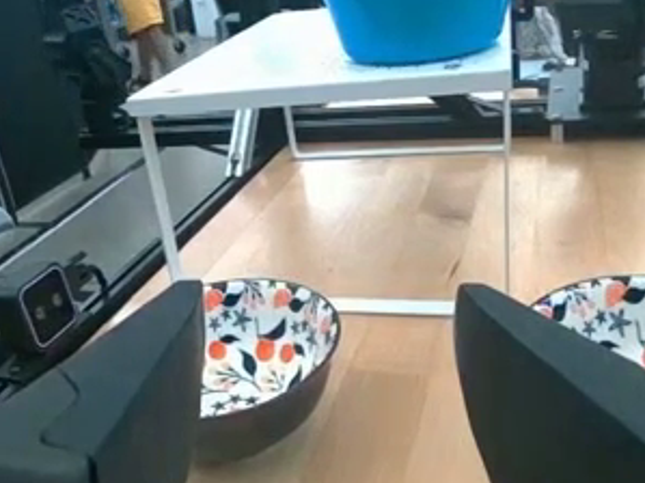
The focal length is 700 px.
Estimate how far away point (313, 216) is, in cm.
64.8
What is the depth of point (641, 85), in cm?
67.8
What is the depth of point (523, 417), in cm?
8.5
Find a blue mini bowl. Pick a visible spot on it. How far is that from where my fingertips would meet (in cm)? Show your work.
Where the fingertips would meet: at (335, 329), depth ≈ 10.9 cm
Blue mini bowl: at (426, 20), depth ≈ 40.9 cm
Forward = object depth - fingertip depth = 40.9 - 10.9 = 30.0 cm
Right of the fingertips ≈ 8.3 cm
Down from the fingertips ≈ -13.1 cm
Distance = √(forward² + right² + down²) = √(30.0² + 8.3² + (-13.1)²) = 33.8 cm
